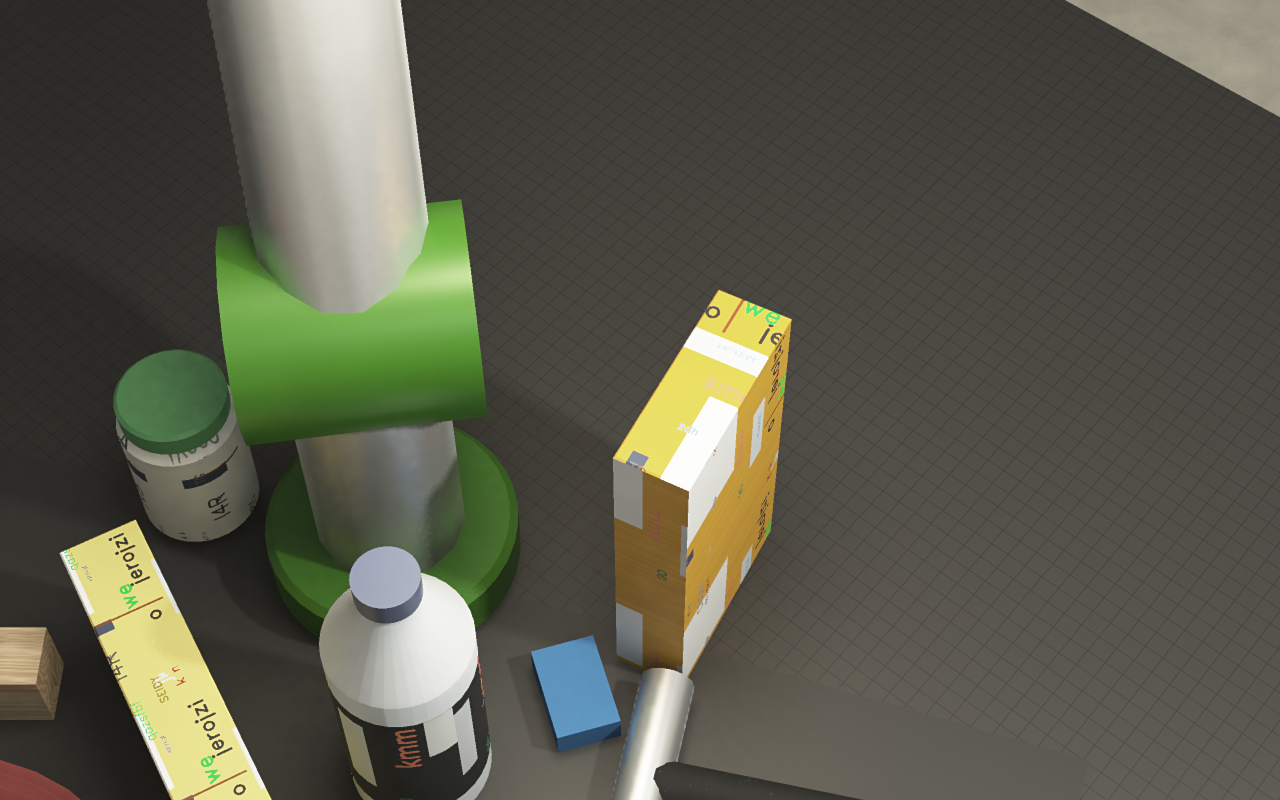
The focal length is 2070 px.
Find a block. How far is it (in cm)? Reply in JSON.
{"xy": [576, 694], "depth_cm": 101.6}
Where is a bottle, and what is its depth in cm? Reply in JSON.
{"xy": [406, 682], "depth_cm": 88.9}
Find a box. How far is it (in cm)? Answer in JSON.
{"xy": [698, 484], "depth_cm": 89.6}
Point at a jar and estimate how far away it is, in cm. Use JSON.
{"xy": [185, 445], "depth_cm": 101.2}
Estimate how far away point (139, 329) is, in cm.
116.6
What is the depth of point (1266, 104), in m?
2.08
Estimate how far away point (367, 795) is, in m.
0.99
